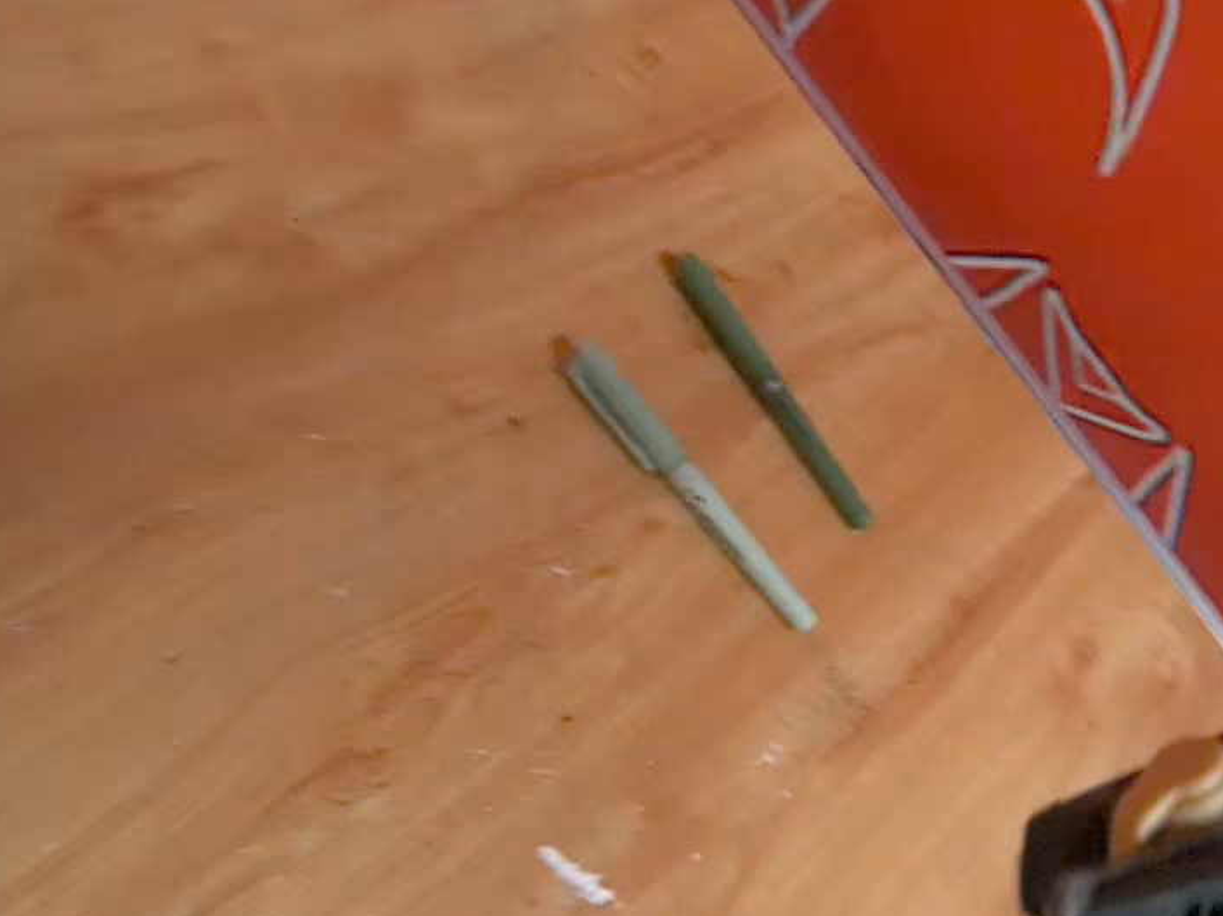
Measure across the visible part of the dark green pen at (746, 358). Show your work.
True size ≈ 13.9 cm
Opposite edges: (678, 255), (859, 530)
Size in the image = √((859 − 678)² + (530 − 255)²) = 329 px
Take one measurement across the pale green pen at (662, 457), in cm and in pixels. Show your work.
True size ≈ 14.5 cm
Opposite edges: (563, 340), (807, 630)
Size in the image = √((807 − 563)² + (630 − 340)²) = 379 px
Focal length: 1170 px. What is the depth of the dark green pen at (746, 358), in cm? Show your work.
Depth = focal length × true size ÷ size in the image = 1170 × 13.9 ÷ 329 = 49.4 cm
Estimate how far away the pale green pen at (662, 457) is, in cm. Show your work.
Depth = focal length × true size ÷ size in the image = 1170 × 14.5 ÷ 379 = 44.8 cm
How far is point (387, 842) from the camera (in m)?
0.353
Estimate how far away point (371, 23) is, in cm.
48.8
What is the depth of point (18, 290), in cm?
36.3
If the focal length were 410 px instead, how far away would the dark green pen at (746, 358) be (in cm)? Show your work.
Depth = focal length × true size ÷ size in the image = 410 × 13.9 ÷ 329 = 17.3 cm
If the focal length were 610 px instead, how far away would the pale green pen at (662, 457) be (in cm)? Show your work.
Depth = focal length × true size ÷ size in the image = 610 × 14.5 ÷ 379 = 23.3 cm
